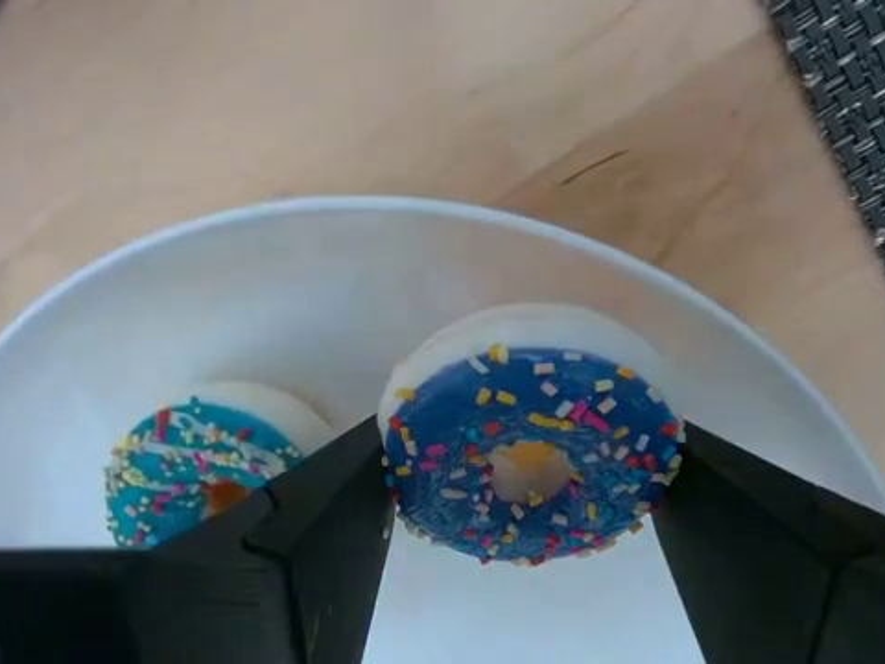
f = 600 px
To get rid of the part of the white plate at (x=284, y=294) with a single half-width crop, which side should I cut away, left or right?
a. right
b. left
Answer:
b.
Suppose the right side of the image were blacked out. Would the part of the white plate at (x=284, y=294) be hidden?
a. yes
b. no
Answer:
b.
